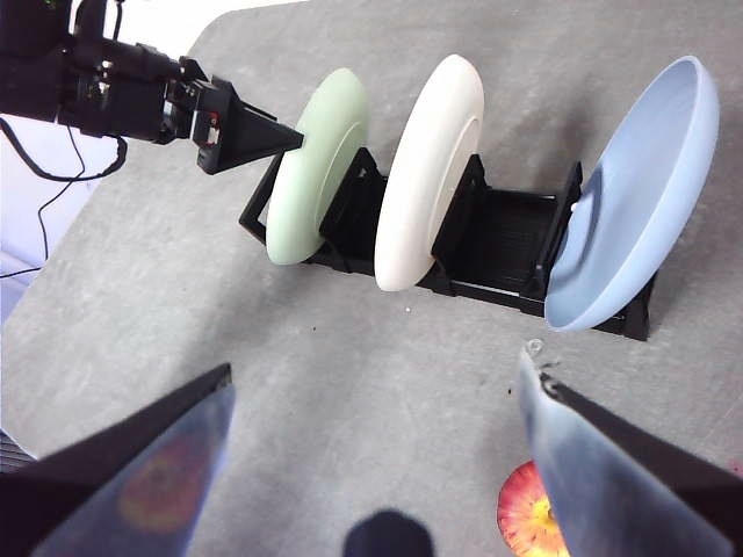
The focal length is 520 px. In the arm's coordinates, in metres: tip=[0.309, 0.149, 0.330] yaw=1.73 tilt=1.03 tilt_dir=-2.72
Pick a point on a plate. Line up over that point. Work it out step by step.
Plate: at (439, 139)
Going straight down, the gripper lands at: (534, 533)
Error right in the picture ≈ -0.009 m
Error up in the picture ≈ 0.223 m
Picture right, in the arm's axes = (cos(yaw), sin(yaw)) = (cos(1.73), sin(1.73)) = (-0.159, 0.987)
Picture up, in the arm's axes = (-sin(yaw), cos(yaw)) = (-0.987, -0.159)
Move = error right · picture right + error up · picture up = -0.009 · (-0.159, 0.987) + 0.223 · (-0.987, -0.159) = (-0.219, -0.044) m
Target = tip + move = (0.309, 0.149) + (-0.219, -0.044) = (0.090, 0.105) m
Distance to move = √((-0.219)² + (-0.044)²) = 0.223 m
Lined up before the move (within 0.02 m)? 0.223 ≥ 0.02, so no
